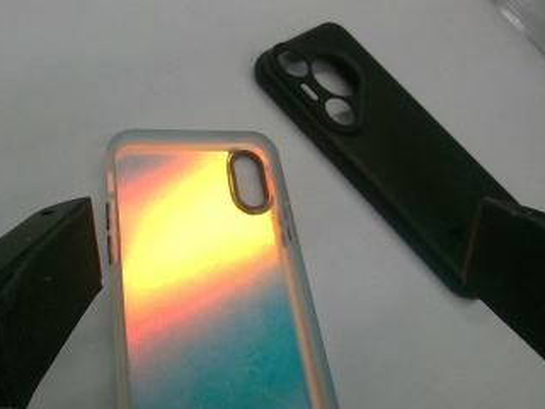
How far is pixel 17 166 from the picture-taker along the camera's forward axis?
0.433ft

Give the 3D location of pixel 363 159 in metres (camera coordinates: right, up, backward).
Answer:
(0.045, 0.023, -0.189)

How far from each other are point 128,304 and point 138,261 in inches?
0.63

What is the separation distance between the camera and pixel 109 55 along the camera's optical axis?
0.551 feet

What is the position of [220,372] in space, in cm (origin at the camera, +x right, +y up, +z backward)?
(-1.9, -6.0, -13.1)

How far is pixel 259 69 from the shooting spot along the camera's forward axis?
192 mm

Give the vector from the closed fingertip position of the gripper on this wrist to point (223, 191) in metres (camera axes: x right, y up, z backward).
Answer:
(-0.022, 0.008, -0.049)

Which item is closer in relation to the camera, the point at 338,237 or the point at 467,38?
the point at 338,237

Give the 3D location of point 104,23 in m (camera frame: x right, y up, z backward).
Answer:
(-0.083, 0.089, -0.175)

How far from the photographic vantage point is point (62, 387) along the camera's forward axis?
111 mm

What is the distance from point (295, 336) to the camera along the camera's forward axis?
14.8 cm

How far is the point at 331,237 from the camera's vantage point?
0.17 meters

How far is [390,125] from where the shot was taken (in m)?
0.21

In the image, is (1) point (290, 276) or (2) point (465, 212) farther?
(2) point (465, 212)

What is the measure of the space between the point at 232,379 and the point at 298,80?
5.62 inches

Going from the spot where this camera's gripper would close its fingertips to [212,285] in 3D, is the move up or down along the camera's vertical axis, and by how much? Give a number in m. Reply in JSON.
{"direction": "down", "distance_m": 0.029}

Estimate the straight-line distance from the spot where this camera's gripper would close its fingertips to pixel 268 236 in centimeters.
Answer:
5.1

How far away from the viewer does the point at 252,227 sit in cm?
16.0

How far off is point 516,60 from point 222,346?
1.075 ft

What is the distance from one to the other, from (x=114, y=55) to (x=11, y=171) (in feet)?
0.24

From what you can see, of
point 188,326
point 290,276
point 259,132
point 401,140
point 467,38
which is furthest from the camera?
point 467,38

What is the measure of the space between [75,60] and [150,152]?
0.185ft

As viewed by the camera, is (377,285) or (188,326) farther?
(377,285)

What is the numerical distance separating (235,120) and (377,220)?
0.282 feet

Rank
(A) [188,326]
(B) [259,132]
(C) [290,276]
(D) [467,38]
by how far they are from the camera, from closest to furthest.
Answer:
(A) [188,326]
(C) [290,276]
(B) [259,132]
(D) [467,38]

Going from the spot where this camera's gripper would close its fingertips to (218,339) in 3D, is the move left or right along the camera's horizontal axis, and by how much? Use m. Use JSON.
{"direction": "left", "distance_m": 0.021}

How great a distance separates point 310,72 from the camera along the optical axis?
0.650ft
